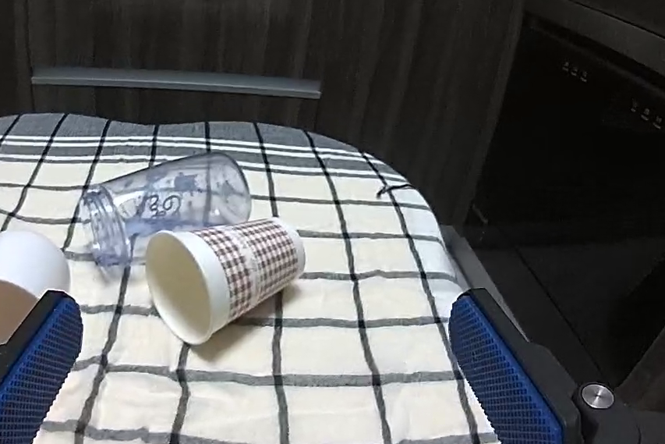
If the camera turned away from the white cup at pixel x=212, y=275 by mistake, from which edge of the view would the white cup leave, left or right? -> left
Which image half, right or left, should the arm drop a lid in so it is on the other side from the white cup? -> right
